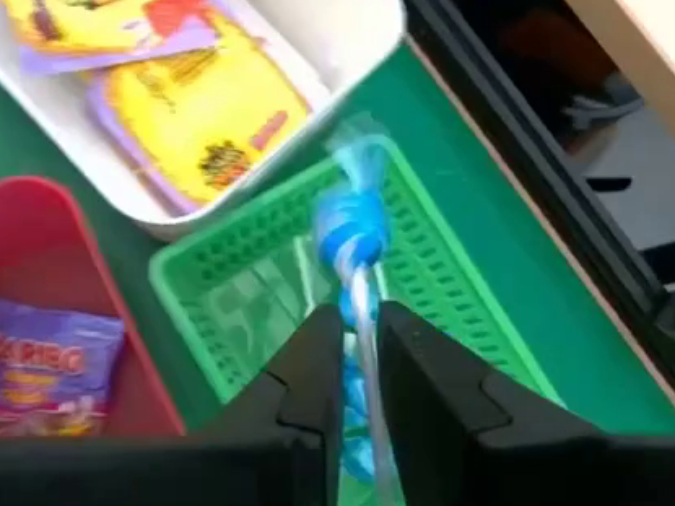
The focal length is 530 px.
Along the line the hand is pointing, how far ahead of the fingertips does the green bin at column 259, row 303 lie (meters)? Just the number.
0.131
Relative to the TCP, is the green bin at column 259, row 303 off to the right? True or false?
False
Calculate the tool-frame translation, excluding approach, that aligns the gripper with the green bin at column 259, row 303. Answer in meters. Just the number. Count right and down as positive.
-0.032, 0.059
